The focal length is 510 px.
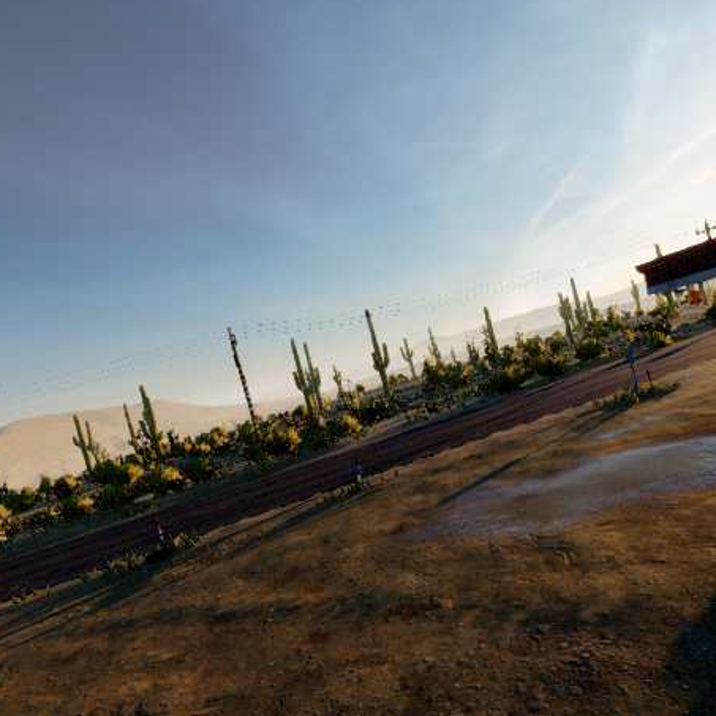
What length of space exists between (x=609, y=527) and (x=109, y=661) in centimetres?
971

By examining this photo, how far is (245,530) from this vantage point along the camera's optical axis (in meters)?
16.3

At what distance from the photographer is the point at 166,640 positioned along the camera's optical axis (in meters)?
9.96

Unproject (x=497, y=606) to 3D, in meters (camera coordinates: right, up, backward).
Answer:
(2.14, -3.82, -7.35)

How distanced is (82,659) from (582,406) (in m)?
18.2

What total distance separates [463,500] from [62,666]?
923 centimetres

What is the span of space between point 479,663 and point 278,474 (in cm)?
2021

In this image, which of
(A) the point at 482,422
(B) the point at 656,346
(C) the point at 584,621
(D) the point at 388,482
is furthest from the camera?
(B) the point at 656,346

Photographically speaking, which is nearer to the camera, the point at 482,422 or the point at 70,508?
the point at 482,422

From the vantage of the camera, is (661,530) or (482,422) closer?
(661,530)

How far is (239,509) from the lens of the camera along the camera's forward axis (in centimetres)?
1944

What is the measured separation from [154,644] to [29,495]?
187ft

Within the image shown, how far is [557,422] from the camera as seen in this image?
18541 millimetres

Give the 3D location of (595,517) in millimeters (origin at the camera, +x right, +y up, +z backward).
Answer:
(4699, -3191, -9386)

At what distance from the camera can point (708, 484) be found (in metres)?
9.33

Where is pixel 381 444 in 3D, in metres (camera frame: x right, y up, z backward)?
(1.30, -4.52, -25.42)

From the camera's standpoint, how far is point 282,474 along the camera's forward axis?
25.2 m

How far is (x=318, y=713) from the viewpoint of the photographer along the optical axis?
6218mm

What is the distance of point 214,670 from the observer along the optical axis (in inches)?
324

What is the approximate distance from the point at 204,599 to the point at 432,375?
45.9 meters

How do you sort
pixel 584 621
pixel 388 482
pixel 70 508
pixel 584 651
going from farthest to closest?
pixel 70 508 → pixel 388 482 → pixel 584 621 → pixel 584 651

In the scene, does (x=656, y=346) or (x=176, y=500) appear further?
(x=656, y=346)

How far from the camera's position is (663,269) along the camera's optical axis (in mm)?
11624
